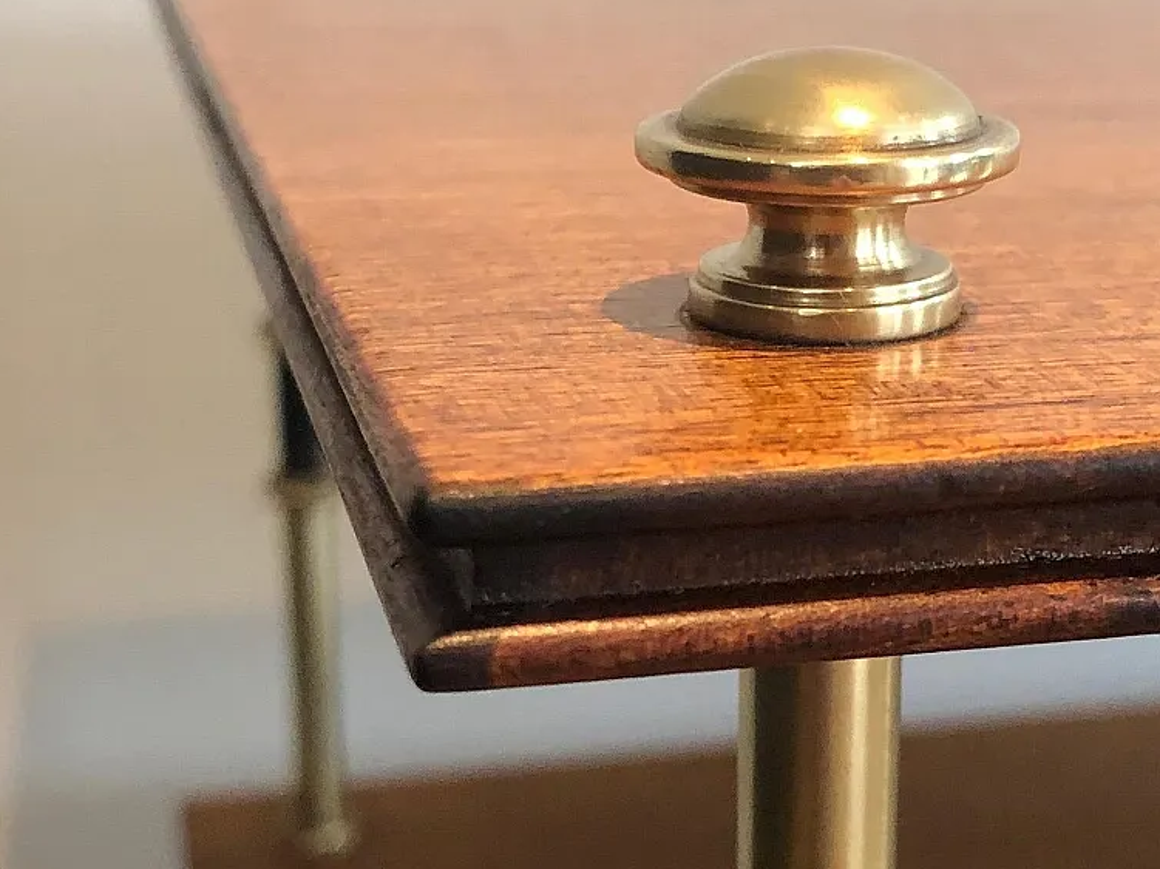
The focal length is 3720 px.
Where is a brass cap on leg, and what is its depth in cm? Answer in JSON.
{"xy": [827, 192], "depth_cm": 33.6}
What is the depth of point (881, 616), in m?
0.325
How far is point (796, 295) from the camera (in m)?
0.347
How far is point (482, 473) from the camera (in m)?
0.314
